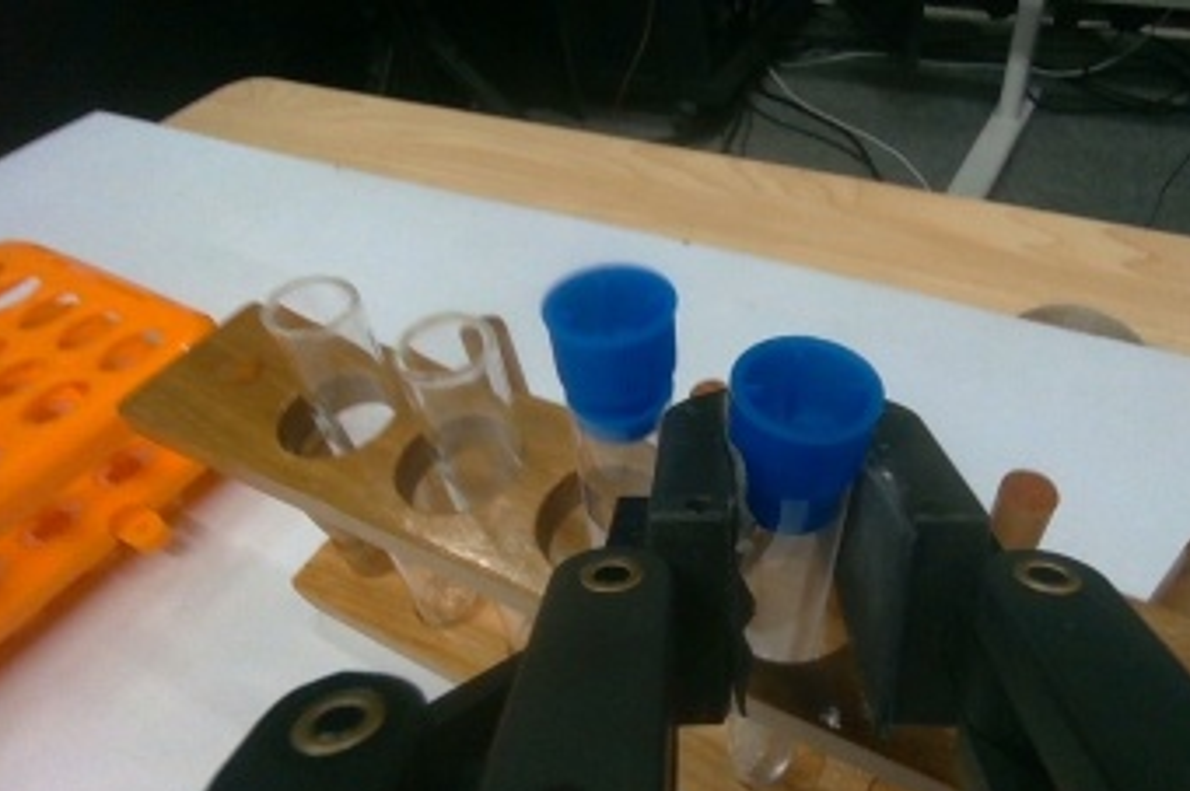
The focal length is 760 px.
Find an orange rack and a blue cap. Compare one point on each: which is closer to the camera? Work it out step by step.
Orange rack: at (75, 334), depth ≈ 23.2 cm
Blue cap: at (806, 386), depth ≈ 7.6 cm
Compare the depths: 7.6 < 23.2
Answer: blue cap
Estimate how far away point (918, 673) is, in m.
0.077
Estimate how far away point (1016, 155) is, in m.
1.470
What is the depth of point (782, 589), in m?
0.085
